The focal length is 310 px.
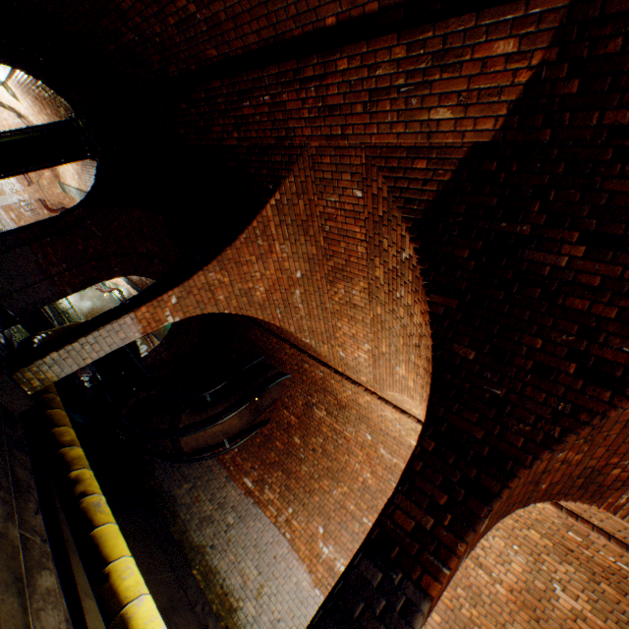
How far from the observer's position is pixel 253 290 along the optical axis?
5699 millimetres

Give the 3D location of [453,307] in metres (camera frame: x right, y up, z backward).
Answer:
(1.27, 0.07, -2.87)

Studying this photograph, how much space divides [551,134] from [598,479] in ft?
9.18

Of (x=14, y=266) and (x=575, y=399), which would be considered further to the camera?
(x=14, y=266)

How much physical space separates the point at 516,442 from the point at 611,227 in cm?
166

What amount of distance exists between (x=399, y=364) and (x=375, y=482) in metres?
3.36

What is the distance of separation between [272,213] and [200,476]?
678 centimetres

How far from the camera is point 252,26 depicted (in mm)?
3543

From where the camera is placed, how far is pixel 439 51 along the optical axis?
243cm

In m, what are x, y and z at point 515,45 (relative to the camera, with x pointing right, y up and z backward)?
(1.35, 1.81, -2.12)

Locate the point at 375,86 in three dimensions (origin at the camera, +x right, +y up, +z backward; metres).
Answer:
(0.57, 2.10, -2.91)

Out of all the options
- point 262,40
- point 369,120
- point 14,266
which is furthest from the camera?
point 14,266

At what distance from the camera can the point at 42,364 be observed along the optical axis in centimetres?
435

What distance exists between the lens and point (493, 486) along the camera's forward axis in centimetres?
213

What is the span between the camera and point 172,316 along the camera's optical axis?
5383 mm

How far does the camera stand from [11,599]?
7.01 feet

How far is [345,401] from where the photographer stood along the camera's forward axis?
6691 mm

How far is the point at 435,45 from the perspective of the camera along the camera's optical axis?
95.6 inches

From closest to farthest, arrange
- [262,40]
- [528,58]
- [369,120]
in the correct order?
[528,58]
[369,120]
[262,40]

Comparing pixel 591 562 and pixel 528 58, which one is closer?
pixel 528 58

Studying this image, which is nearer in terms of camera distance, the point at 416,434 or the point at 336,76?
the point at 336,76

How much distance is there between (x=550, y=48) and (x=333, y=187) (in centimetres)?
239

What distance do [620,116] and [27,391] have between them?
6.70 meters
